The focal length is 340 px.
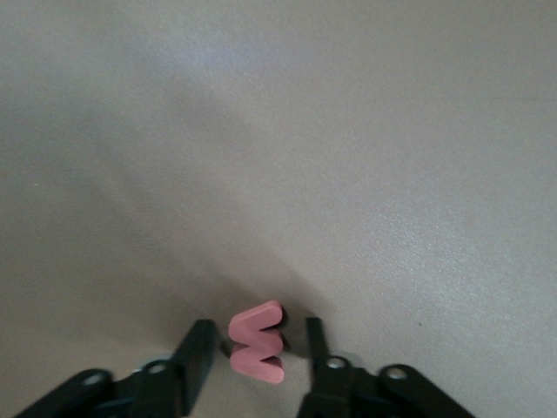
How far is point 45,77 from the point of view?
148 millimetres

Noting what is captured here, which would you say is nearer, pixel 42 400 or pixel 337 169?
pixel 42 400

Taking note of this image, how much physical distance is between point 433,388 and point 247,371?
0.264 feet

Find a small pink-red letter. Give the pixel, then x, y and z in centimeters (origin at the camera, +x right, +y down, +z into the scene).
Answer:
[257,342], at (-1.0, 5.9, 14.9)

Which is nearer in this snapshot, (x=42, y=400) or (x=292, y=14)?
(x=42, y=400)

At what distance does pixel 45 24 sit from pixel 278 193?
0.412 ft

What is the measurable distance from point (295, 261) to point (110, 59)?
12.2 cm

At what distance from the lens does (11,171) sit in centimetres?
15.1

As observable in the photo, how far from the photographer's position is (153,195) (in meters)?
0.152

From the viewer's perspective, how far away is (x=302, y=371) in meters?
0.159

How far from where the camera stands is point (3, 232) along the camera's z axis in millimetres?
153

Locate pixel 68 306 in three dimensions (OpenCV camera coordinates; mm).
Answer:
(-99, 45, 156)

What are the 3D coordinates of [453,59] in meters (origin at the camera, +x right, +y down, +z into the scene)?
(0.078, -0.068, 0.149)

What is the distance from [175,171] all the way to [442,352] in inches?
5.95

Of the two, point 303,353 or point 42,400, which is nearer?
point 42,400

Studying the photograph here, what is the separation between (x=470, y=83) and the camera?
0.493 feet

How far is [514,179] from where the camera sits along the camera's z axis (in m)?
0.153

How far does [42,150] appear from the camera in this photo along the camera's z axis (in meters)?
0.150
